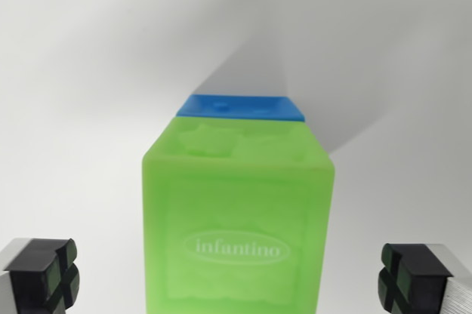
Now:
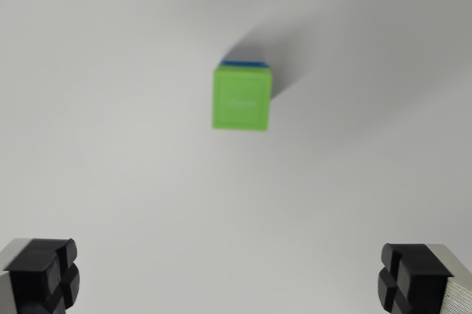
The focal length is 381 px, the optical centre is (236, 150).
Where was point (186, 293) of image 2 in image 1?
out of view
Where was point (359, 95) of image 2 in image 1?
out of view
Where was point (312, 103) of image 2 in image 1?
[386, 180]
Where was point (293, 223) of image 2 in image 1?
out of view
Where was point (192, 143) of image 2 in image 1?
[136, 257]
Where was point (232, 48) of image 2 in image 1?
[216, 67]
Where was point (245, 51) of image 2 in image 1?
[245, 74]
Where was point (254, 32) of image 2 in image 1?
[265, 30]
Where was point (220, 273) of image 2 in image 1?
out of view
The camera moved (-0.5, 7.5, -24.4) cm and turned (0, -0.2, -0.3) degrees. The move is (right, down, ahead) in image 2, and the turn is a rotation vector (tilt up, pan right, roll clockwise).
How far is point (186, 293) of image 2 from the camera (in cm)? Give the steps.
In image 1: out of view, so can't triangulate
Depth by eye ≈ 54.9 cm
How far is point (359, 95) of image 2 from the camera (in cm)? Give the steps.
In image 1: out of view, so can't triangulate
Depth by eye ≈ 46.0 cm
